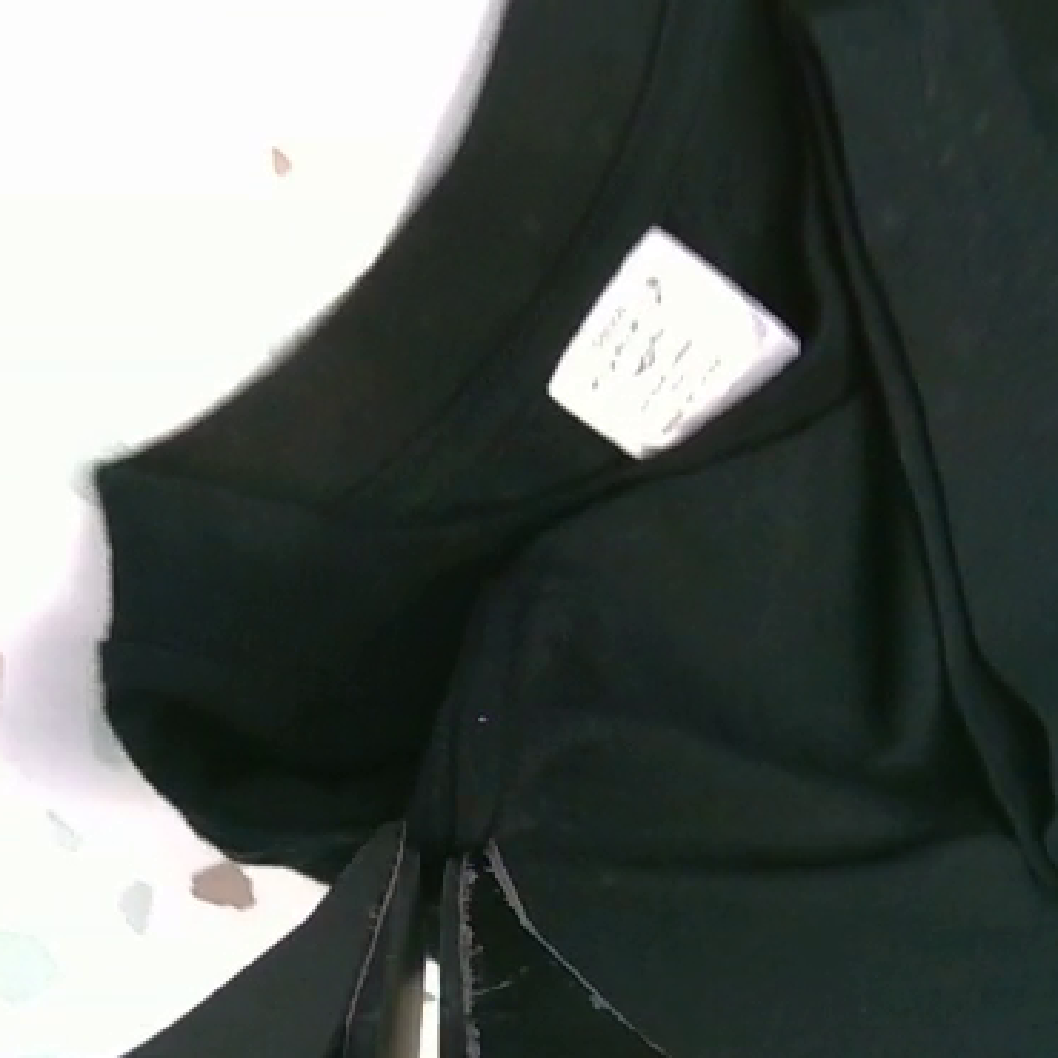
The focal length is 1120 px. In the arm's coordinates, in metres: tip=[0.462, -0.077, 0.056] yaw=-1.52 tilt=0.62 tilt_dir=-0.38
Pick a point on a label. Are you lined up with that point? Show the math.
Label: pixel (670, 344)
Where the gripper would land, going straight down: (379, 756)
Offset right in the picture ≈ 0.048 m
Offset up in the picture ≈ 0.065 m
Picture right, in the arm's axes = (cos(yaw), sin(yaw)) = (cos(-1.52), sin(-1.52)) = (0.051, -0.999)
Picture up, in the arm's axes = (-sin(yaw), cos(yaw)) = (0.999, 0.051)
Move = offset right × picture right + offset up × picture up = 0.048 × (0.051, -0.999) + 0.065 × (0.999, 0.051) = (0.067, -0.045) m
Target = tip + move = (0.462, -0.077) + (0.067, -0.045) = (0.529, -0.122) m
Length of the move = √(0.067² + (-0.045)²) = 0.081 m
Lined up (within 0.02 m)? 0.081 ≥ 0.02, so no
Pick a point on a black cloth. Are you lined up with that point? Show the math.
Black cloth: pixel (913, 727)
Where the gripper would land, going straight down: (379, 756)
Offset right in the picture ≈ 0.100 m
Offset up in the picture ≈ -0.003 m
Picture right, in the arm's axes = (cos(yaw), sin(yaw)) = (cos(-1.52), sin(-1.52)) = (0.051, -0.999)
Picture up, in the arm's axes = (-sin(yaw), cos(yaw)) = (0.999, 0.051)
Move = offset right × picture right + offset up × picture up = 0.100 × (0.051, -0.999) + (-0.003) × (0.999, 0.051) = (0.002, -0.100) m
Target = tip + move = (0.462, -0.077) + (0.002, -0.100) = (0.464, -0.177) m
Length of the move = √(0.002² + (-0.100)²) = 0.100 m
Lined up (within 0.02 m)? 0.100 ≥ 0.02, so no
